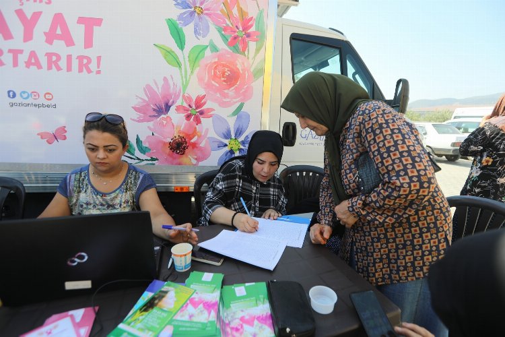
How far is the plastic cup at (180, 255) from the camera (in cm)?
105.0
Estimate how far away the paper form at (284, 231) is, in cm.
149.0
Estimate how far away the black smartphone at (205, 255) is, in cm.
116.7
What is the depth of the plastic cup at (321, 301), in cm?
88.4
